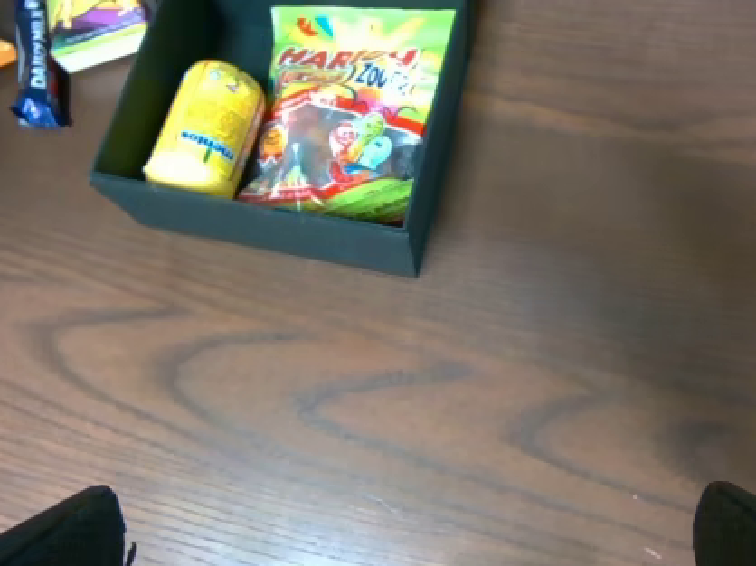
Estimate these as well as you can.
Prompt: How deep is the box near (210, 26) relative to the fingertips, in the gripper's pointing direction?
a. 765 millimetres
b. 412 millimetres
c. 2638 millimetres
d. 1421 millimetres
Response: b. 412 millimetres

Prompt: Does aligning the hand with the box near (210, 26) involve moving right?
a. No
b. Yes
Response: a. No

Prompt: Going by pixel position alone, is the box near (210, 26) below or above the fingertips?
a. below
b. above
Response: b. above

